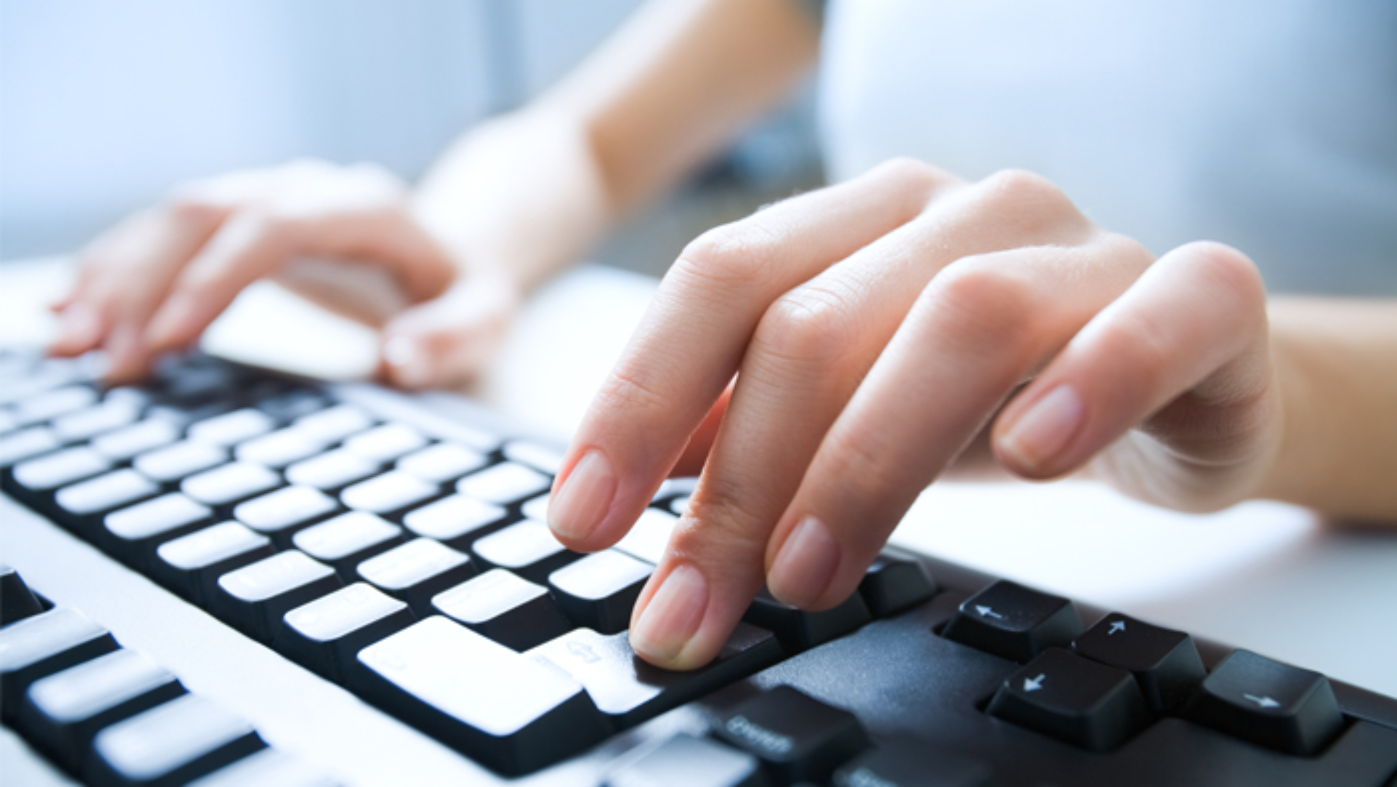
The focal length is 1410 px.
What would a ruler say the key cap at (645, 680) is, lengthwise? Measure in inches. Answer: Roughly 1.1 in.
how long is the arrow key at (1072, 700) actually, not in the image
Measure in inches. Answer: Roughly 0.6 in.
